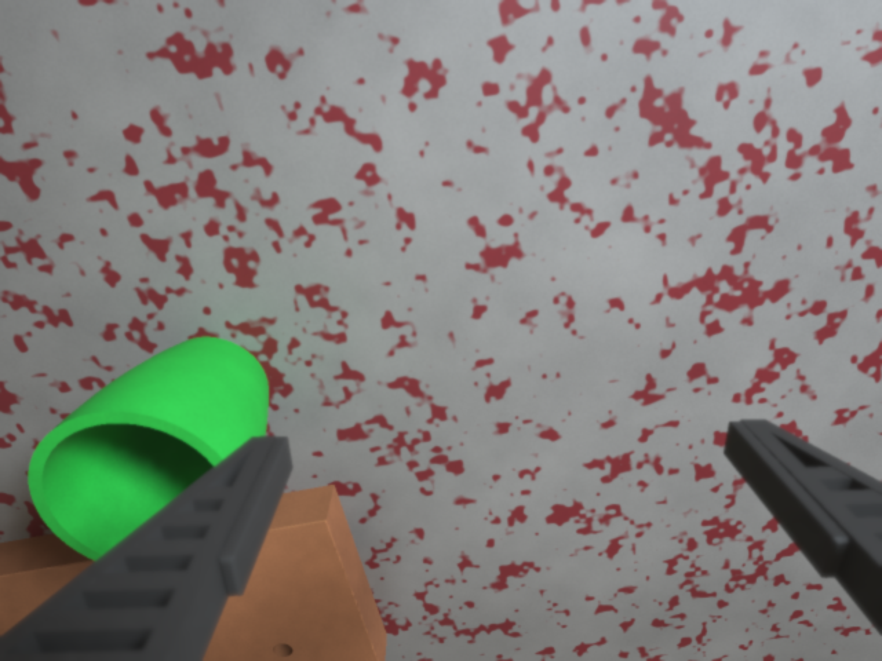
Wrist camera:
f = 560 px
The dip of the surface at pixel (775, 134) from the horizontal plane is 0 deg.
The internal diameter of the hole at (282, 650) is 1 centimeter.
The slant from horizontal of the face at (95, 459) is 84 deg.
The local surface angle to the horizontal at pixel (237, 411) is 84 deg.
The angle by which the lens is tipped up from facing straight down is 25 deg.
